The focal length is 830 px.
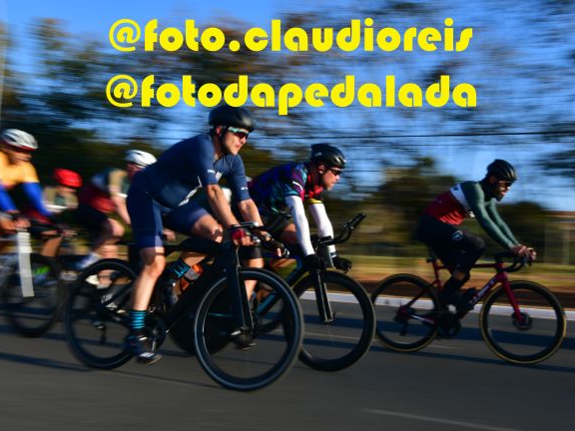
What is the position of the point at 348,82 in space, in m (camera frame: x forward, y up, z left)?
(14.50, 2.34, -1.08)

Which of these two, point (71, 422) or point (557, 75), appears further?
point (557, 75)

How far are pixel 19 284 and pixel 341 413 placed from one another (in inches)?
147

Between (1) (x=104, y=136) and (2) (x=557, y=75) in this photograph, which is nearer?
(2) (x=557, y=75)

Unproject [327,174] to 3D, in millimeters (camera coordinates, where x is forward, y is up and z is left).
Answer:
(6484, 325, -317)

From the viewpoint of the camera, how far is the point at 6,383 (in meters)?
5.45

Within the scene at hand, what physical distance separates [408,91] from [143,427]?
10.5 metres

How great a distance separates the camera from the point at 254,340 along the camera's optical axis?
5.48 metres

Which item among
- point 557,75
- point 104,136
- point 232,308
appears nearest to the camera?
point 232,308

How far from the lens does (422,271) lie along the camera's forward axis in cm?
1334

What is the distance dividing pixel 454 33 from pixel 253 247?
8955 mm

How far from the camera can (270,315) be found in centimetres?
553

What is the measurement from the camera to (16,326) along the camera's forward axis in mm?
7388

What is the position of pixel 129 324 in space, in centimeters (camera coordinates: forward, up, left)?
(570, -76, 110)

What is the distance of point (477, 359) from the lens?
717 cm

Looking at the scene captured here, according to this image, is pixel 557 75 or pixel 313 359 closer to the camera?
pixel 313 359

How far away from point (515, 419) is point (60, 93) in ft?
47.0

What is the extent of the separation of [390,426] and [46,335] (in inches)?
159

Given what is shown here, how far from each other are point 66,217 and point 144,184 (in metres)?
9.71

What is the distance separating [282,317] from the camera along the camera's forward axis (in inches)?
211

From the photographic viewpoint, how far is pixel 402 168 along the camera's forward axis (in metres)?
13.9

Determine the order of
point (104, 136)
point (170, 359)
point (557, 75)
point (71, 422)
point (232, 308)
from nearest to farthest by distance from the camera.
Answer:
point (71, 422) < point (232, 308) < point (170, 359) < point (557, 75) < point (104, 136)

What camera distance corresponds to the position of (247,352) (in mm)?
5490
